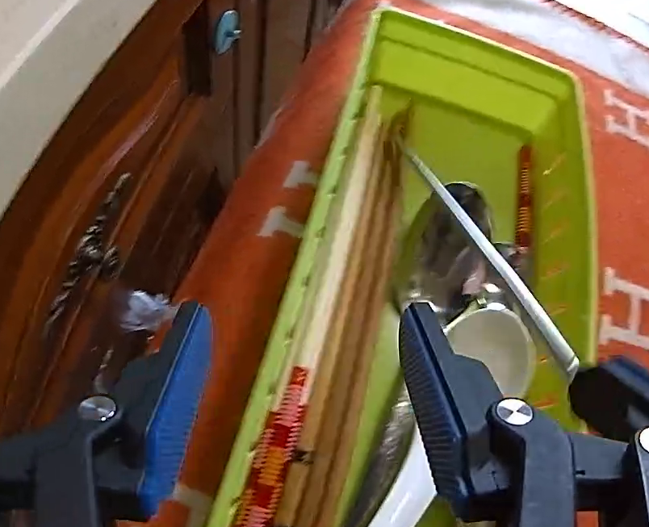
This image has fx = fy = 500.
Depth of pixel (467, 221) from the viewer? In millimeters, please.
Around 198 millimeters.
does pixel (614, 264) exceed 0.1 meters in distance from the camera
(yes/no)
Yes.
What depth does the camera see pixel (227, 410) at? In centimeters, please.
The depth is 18.3 centimeters.
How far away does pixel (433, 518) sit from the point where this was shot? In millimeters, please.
Around 176 millimeters.
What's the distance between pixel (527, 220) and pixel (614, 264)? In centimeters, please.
It comes to 6.2 centimeters.
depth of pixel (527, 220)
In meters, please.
I'd say 0.235 meters.
